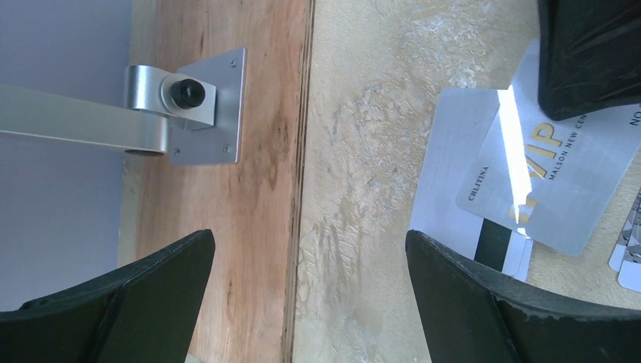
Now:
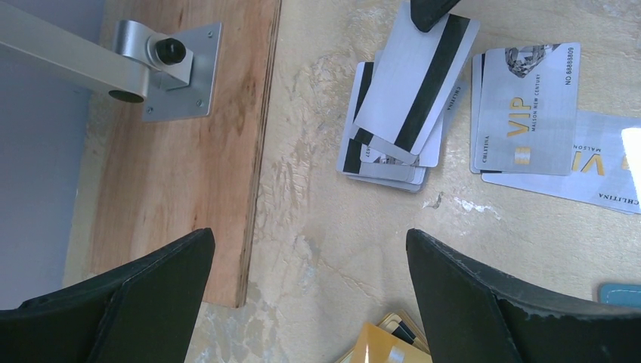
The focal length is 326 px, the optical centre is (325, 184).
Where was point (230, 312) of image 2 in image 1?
out of view
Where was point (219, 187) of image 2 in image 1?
[254, 251]
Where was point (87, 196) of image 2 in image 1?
[128, 238]
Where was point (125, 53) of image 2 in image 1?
[138, 104]
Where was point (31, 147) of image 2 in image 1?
[71, 193]
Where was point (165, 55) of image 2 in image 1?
[181, 100]
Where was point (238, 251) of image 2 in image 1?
[278, 332]
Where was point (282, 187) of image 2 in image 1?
[326, 256]
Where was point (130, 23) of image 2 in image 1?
[140, 69]
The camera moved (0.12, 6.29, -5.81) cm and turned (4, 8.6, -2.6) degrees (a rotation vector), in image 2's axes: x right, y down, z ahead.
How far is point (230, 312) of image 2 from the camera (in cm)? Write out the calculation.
Same point in image 1: out of view, so can't triangulate
Estimated depth ≈ 28.5 cm
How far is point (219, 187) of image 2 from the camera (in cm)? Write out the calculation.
Same point in image 1: (254, 251)
Lens distortion: small
Corrected for the turn = (254, 251) rotated by (-4, -8.6, 2.6) degrees = (195, 274)
Shift in y = 274 - 187 = 87 px
Pixels from centre = 274 - 184 = 90 px
Depth = (focal length · move down - pixels from centre · move ahead) / shift = (326 · 6.29 - 90 · (-5.81)) / 87 = (2050.54 - (-522.9)) / 87 = 2573.44 / 87 = 29.6 cm
